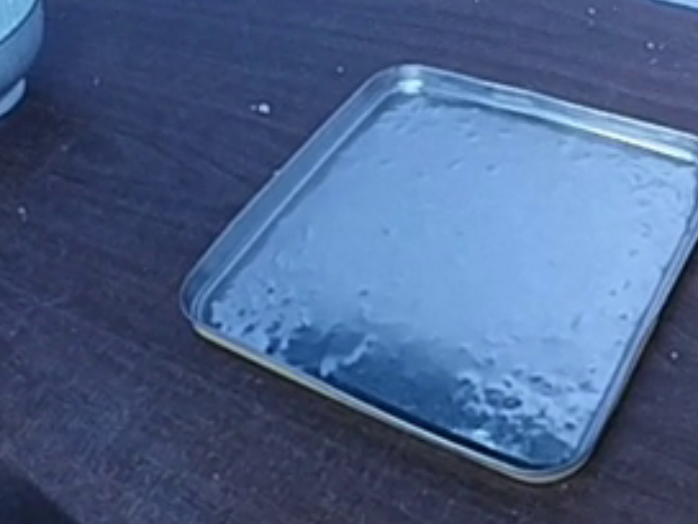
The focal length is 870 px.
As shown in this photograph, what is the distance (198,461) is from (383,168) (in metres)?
0.16

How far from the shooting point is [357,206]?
39.5cm

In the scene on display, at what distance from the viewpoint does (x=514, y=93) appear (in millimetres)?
419

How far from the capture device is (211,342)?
14.23 inches

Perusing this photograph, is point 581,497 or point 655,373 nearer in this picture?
point 581,497

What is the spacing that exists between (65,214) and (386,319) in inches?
7.57

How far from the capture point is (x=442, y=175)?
397 millimetres

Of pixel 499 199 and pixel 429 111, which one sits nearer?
pixel 499 199

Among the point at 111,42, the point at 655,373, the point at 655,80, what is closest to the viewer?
the point at 655,373

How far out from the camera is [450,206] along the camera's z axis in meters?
0.38

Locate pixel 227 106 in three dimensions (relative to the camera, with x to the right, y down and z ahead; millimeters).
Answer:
(-67, -85, 472)

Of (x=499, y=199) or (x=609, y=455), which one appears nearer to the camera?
(x=609, y=455)

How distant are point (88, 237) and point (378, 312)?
16.2cm

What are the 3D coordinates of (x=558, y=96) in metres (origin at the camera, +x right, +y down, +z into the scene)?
(0.105, -0.084, 0.426)

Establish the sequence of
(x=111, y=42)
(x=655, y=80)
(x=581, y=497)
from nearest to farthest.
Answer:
(x=581, y=497)
(x=655, y=80)
(x=111, y=42)

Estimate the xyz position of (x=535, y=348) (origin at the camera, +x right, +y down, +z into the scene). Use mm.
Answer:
(70, 33, 324)

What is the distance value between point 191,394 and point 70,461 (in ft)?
0.19

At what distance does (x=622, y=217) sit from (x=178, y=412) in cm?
20.2

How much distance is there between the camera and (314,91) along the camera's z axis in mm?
466

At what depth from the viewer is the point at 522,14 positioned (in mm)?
482

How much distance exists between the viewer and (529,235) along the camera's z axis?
36.4 cm

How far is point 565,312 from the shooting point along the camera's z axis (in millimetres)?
333

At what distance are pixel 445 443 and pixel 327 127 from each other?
0.18m
